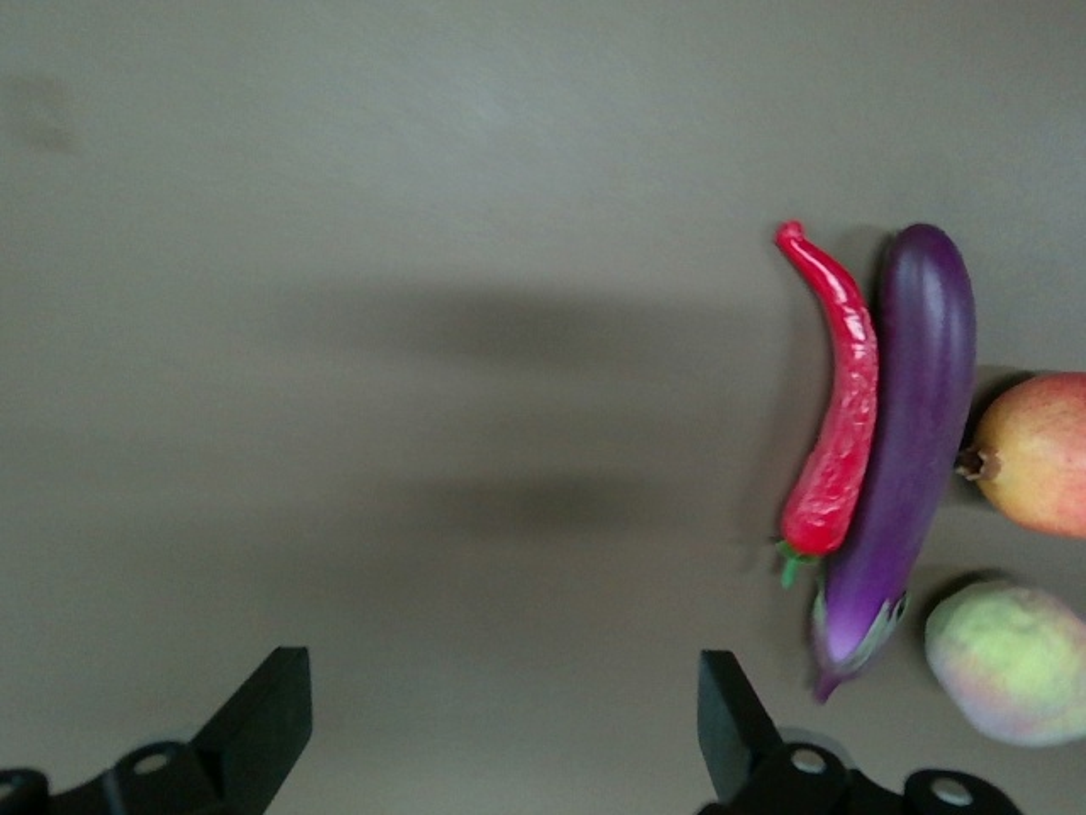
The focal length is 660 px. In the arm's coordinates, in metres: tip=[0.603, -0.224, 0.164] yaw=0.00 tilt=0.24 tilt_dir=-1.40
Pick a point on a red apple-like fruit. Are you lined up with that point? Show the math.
Red apple-like fruit: pixel (1037, 455)
Going straight down, the gripper lands at: (512, 436)
Error right in the picture ~ 0.233 m
Error up in the picture ~ -0.001 m
Picture right, in the arm's axes = (cos(yaw), sin(yaw)) = (cos(0.00), sin(0.00)) = (1.000, 0.000)
Picture up, in the arm's axes = (-sin(yaw), cos(yaw)) = (0.000, 1.000)
Move = error right * picture right + error up * picture up = 0.233 * (1.000, 0.000) + (-0.001) * (0.000, 1.000) = (0.233, -0.001) m
Target = tip + move = (0.603, -0.224) + (0.233, -0.001) = (0.836, -0.225) m
Length of the move = sqrt(0.233**2 + (-0.001)**2) = 0.233 m
Lined up (within 0.02 m)? 0.233 >= 0.02, so no
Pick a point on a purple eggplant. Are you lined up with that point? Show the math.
Purple eggplant: pixel (900, 459)
Going straight down, the gripper lands at: (512, 436)
Error right in the picture ~ 0.179 m
Error up in the picture ~ -0.006 m
Picture right, in the arm's axes = (cos(yaw), sin(yaw)) = (cos(0.00), sin(0.00)) = (1.000, 0.000)
Picture up, in the arm's axes = (-sin(yaw), cos(yaw)) = (0.000, 1.000)
Move = error right * picture right + error up * picture up = 0.179 * (1.000, 0.000) + (-0.006) * (0.000, 1.000) = (0.179, -0.006) m
Target = tip + move = (0.603, -0.224) + (0.179, -0.006) = (0.782, -0.230) m
Length of the move = sqrt(0.179**2 + (-0.006)**2) = 0.179 m
Lined up (within 0.02 m)? 0.179 >= 0.02, so no
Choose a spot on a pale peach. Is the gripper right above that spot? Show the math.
Pale peach: pixel (1015, 661)
Going straight down, the gripper lands at: (512, 436)
Error right in the picture ~ 0.232 m
Error up in the picture ~ -0.099 m
Picture right, in the arm's axes = (cos(yaw), sin(yaw)) = (cos(0.00), sin(0.00)) = (1.000, 0.000)
Picture up, in the arm's axes = (-sin(yaw), cos(yaw)) = (0.000, 1.000)
Move = error right * picture right + error up * picture up = 0.232 * (1.000, 0.000) + (-0.099) * (0.000, 1.000) = (0.232, -0.099) m
Target = tip + move = (0.603, -0.224) + (0.232, -0.099) = (0.835, -0.323) m
Length of the move = sqrt(0.232**2 + (-0.099)**2) = 0.252 m
Lined up (within 0.02 m)? 0.252 >= 0.02, so no
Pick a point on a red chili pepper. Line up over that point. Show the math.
Red chili pepper: pixel (835, 416)
Going straight down, the gripper lands at: (512, 436)
Error right in the picture ~ 0.153 m
Error up in the picture ~ 0.010 m
Picture right, in the arm's axes = (cos(yaw), sin(yaw)) = (cos(0.00), sin(0.00)) = (1.000, 0.000)
Picture up, in the arm's axes = (-sin(yaw), cos(yaw)) = (0.000, 1.000)
Move = error right * picture right + error up * picture up = 0.153 * (1.000, 0.000) + 0.010 * (0.000, 1.000) = (0.153, 0.010) m
Target = tip + move = (0.603, -0.224) + (0.153, 0.010) = (0.756, -0.214) m
Length of the move = sqrt(0.153**2 + 0.010**2) = 0.153 m
Lined up before moving (within 0.02 m)? 0.153 >= 0.02, so no
